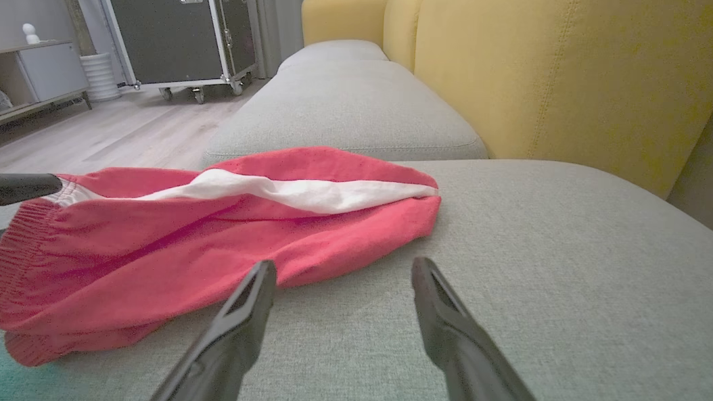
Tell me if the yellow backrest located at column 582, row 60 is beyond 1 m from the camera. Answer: no
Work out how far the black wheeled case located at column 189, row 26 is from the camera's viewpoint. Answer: 2.3 m
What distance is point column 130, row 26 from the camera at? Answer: 2.3 m
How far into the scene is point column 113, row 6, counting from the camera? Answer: 2.2 m
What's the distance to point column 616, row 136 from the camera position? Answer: 0.6 m
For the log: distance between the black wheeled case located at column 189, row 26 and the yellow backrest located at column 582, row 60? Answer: 2.5 m
